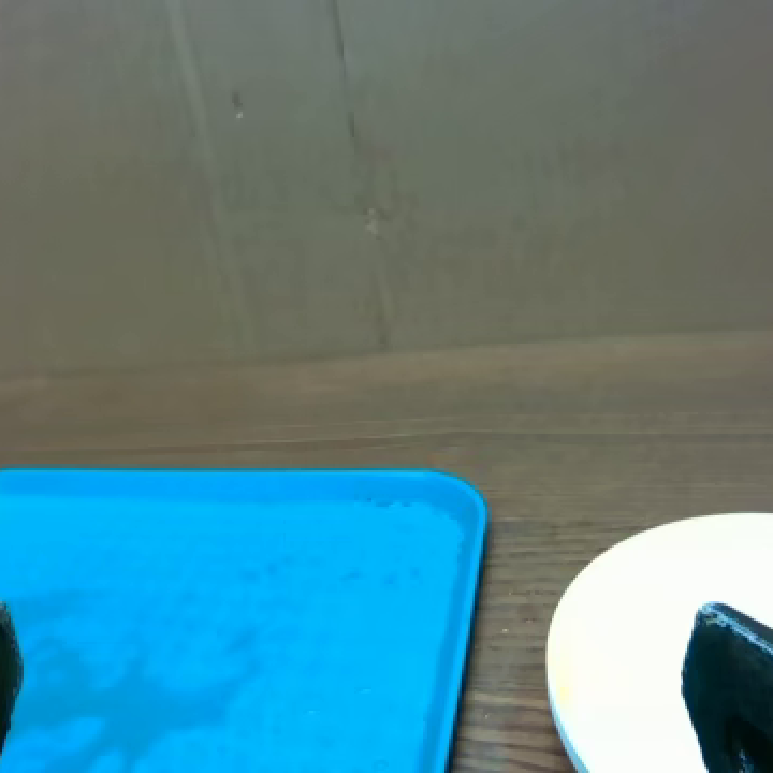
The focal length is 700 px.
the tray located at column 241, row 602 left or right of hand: left
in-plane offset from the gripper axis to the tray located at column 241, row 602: 5.9 centimeters to the left, then 19.2 centimeters down
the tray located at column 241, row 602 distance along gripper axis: 22.0 centimeters
